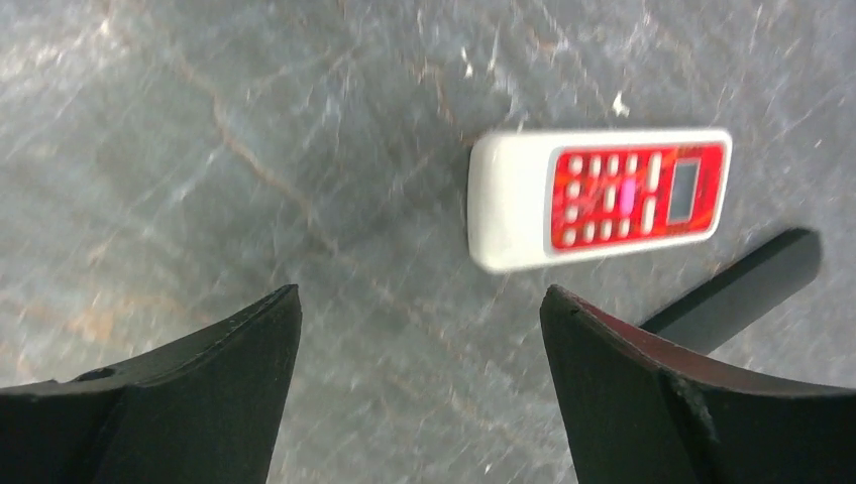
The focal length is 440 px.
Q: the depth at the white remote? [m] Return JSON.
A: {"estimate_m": 0.174}
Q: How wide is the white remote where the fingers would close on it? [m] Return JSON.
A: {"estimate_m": 0.053}
